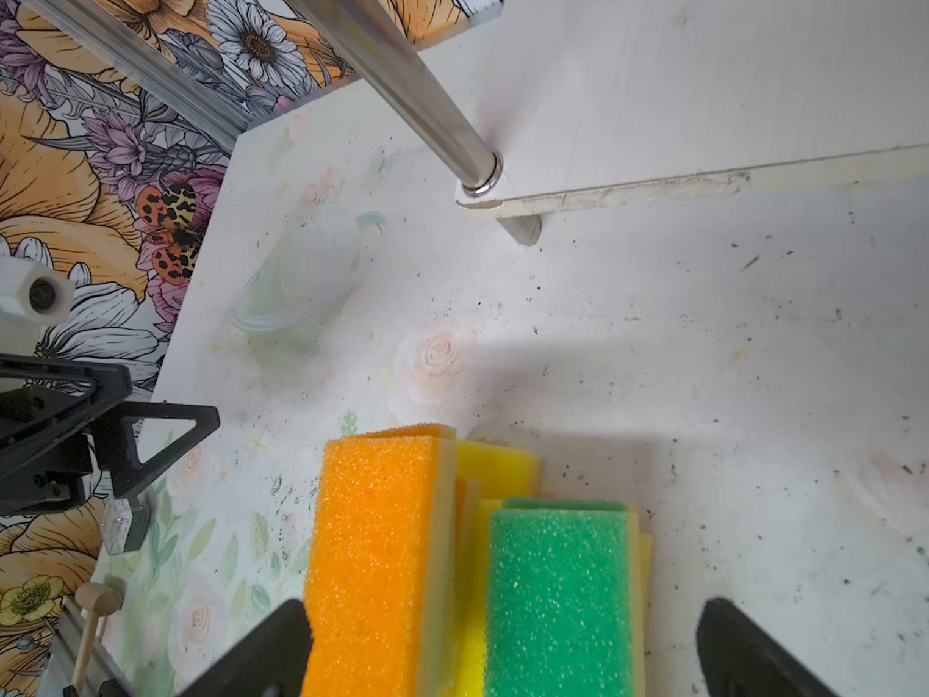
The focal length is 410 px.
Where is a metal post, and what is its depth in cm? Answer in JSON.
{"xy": [375, 36], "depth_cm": 18.0}
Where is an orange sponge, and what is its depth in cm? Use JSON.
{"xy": [379, 568], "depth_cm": 17.7}
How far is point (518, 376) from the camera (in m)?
0.293
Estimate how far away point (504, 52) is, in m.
0.280
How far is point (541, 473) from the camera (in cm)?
26.5
